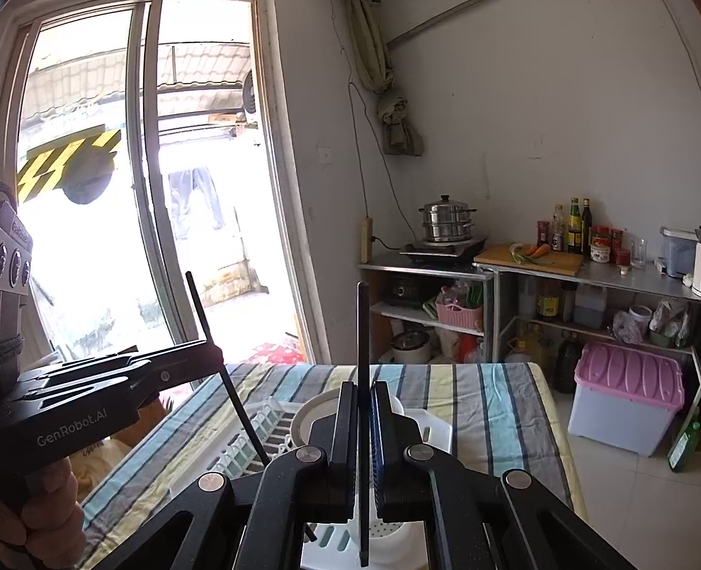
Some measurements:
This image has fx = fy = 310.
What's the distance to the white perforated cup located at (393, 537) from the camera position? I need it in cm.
Estimated at 21.9 cm.
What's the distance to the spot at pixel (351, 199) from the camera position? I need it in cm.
Estimated at 158.5 cm.
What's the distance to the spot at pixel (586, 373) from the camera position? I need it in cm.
Estimated at 95.9 cm.
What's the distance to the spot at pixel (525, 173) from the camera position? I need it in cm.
Estimated at 133.4 cm.
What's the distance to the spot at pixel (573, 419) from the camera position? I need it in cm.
Estimated at 99.2 cm.
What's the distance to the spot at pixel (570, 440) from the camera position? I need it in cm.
Estimated at 98.6 cm.
